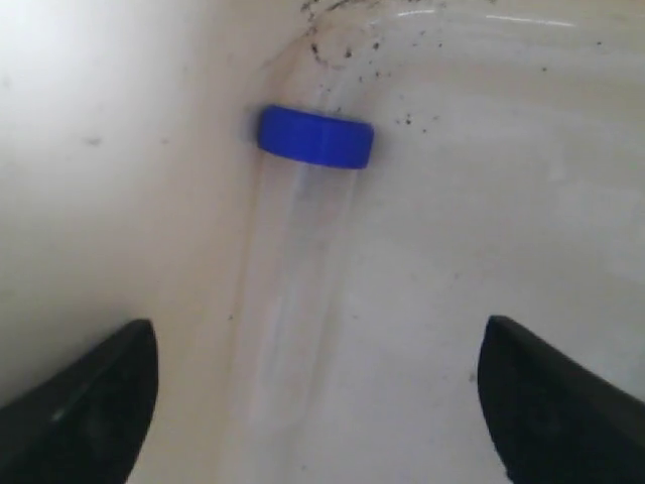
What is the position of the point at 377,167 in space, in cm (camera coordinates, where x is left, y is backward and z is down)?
(-1.7, -15.3, -1.6)

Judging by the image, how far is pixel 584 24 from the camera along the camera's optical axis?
0.422 ft

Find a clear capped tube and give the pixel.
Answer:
[298, 242]

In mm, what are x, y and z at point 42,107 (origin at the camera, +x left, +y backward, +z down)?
(47, -84, -19)

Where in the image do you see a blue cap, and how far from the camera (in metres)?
(314, 137), 0.131 metres

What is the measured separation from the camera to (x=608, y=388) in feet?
0.28

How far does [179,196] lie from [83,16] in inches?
1.87

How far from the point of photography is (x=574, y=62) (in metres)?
0.13

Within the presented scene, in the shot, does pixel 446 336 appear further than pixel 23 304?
Yes

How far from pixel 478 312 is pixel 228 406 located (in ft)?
0.31

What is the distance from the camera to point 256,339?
0.562 ft

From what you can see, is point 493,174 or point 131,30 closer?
point 131,30

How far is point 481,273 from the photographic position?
5.74 inches

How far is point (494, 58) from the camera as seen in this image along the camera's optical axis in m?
0.14

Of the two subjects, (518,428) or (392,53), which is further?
(392,53)

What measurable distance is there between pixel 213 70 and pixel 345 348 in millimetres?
96

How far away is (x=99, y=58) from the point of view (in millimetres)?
90

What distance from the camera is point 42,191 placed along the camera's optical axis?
0.09m

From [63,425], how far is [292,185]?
95mm
